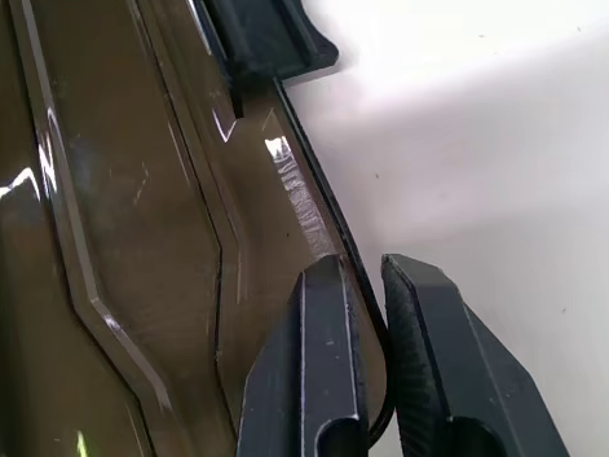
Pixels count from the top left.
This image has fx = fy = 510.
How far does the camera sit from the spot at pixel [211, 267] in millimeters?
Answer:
107 mm
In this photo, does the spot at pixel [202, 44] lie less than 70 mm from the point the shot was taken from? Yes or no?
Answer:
No
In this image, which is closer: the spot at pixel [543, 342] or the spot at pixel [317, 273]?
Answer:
The spot at pixel [317, 273]
